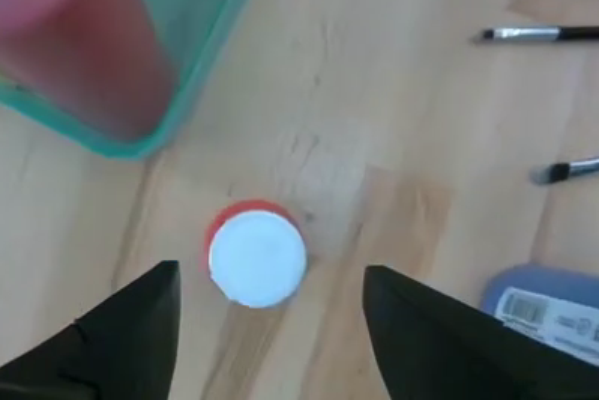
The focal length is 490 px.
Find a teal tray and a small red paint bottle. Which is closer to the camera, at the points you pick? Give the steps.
Teal tray: at (194, 66), depth ≈ 23.6 cm
Small red paint bottle: at (257, 254), depth ≈ 13.3 cm
Compare the depths: 13.3 < 23.6
Closer: small red paint bottle
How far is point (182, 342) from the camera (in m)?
0.230
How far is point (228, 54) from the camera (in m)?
0.236
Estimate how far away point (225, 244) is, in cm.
13.3
